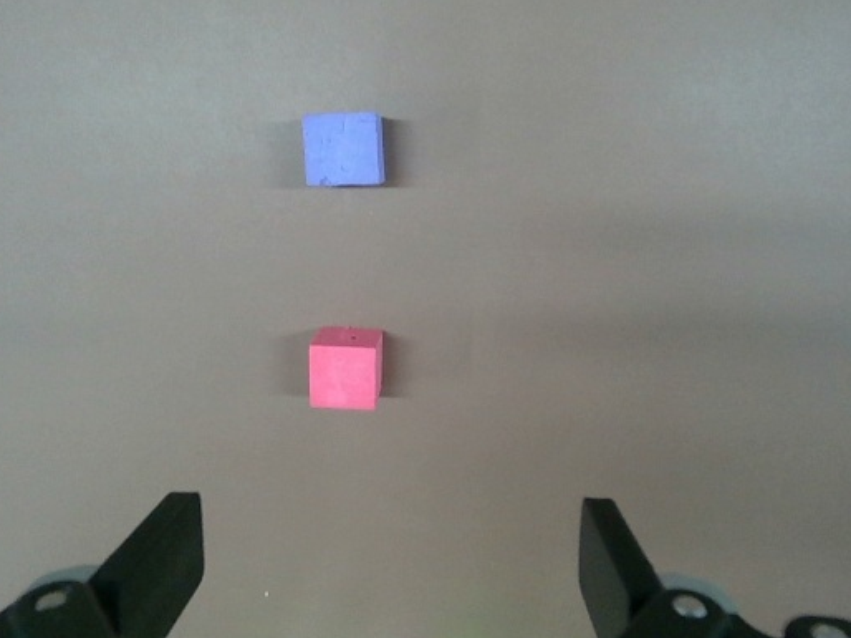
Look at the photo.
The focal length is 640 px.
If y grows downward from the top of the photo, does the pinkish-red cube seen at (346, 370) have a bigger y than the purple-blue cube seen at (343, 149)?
yes

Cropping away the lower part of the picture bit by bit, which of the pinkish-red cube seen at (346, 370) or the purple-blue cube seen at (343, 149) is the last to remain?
the purple-blue cube

